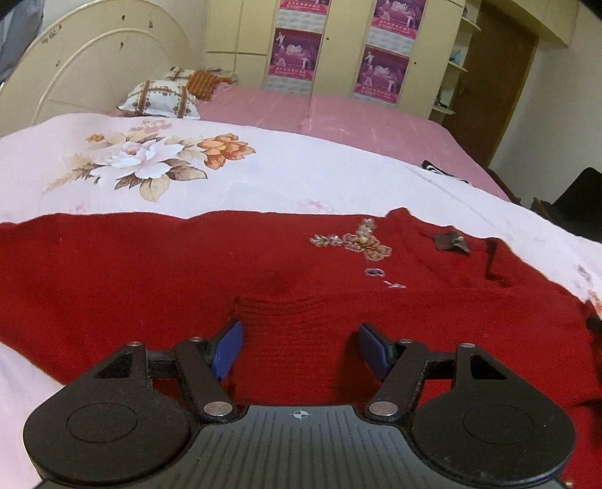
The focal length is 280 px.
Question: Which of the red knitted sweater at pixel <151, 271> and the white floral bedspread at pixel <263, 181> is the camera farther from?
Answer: The white floral bedspread.

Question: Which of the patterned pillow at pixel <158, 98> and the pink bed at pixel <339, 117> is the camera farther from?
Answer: The pink bed.

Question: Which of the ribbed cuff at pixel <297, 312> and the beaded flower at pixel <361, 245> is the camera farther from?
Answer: The beaded flower.

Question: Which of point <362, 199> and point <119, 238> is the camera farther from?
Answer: Point <362, 199>.

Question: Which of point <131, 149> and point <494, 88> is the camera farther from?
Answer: Point <494, 88>.

